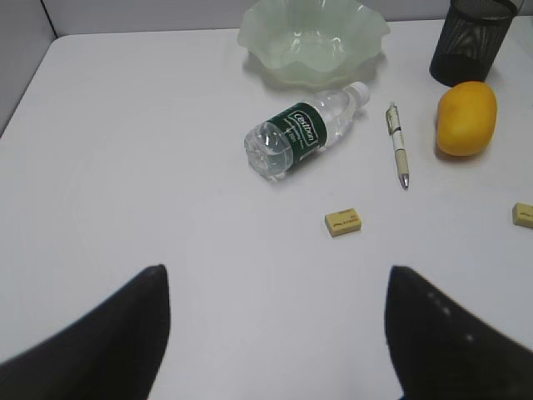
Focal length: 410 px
<question>Mirror the photo across its vertical centre line. From the small yellow eraser seen at (522, 212), which way is the pen seen at (393, 120) now, right or left?</question>
<answer>right</answer>
<question>With a barrier placed midway between the small yellow eraser seen at (522, 212) and the pen seen at (393, 120), which side of it in the image, left or right, would the arm reach to grab the small yellow eraser seen at (522, 212)?</question>
<answer>right</answer>
<question>If fog creeps into the image from the bottom edge, which of the pen seen at (393, 120) or the small yellow eraser seen at (522, 212) is swallowed first?</question>
<answer>the small yellow eraser</answer>
<question>With y pointing up, when moving the mouse from the small yellow eraser seen at (522, 212) to the pen seen at (393, 120), is the vertical offset negative or positive?</question>
<answer>positive</answer>
